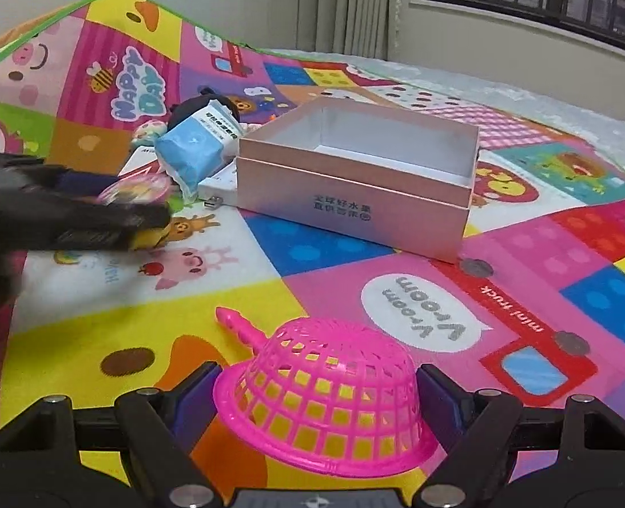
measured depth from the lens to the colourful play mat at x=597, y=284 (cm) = 30.5
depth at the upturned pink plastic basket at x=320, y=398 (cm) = 11.6
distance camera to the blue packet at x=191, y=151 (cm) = 40.1
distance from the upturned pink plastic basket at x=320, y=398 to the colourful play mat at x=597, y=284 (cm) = 30.6
